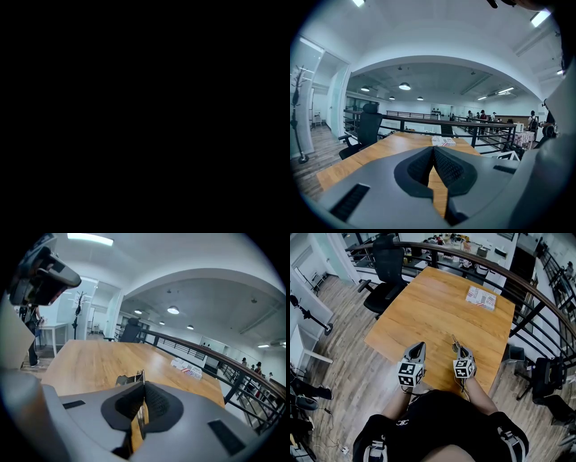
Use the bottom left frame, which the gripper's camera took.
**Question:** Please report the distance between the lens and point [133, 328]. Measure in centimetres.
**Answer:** About 141.1 centimetres

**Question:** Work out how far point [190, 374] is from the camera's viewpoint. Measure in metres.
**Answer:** About 0.428 metres

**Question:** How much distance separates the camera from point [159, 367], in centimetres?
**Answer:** About 44.6 centimetres

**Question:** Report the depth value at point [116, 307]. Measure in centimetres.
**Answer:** About 261.7 centimetres

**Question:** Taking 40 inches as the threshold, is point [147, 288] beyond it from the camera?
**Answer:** Yes

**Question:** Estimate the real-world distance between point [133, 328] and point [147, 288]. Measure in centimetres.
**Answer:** About 153.3 centimetres

